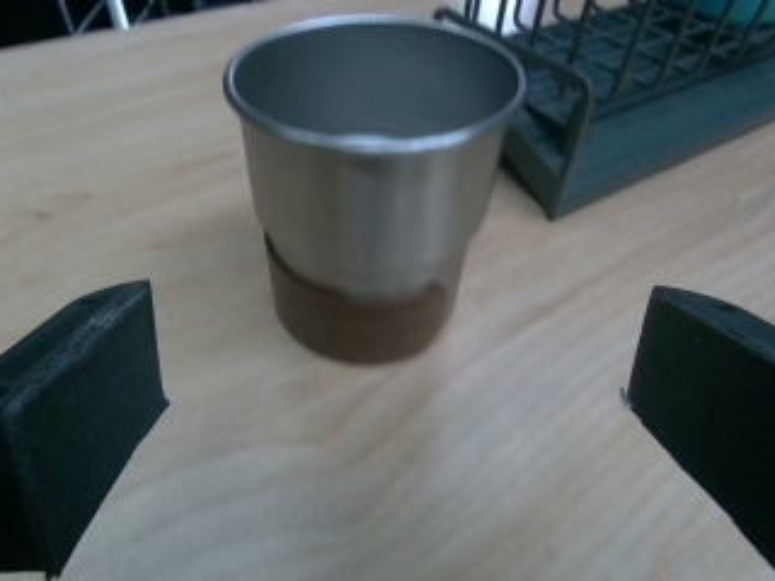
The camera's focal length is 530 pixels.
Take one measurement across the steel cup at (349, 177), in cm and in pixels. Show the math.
True span ~ 6.5 cm
Opposite edges: (245, 143), (480, 220)
Apparent span = sqrt((480 - 245)**2 + (220 - 143)**2) = 247 px
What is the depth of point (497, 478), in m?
0.149
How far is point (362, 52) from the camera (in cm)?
16.7
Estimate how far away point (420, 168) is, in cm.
11.6
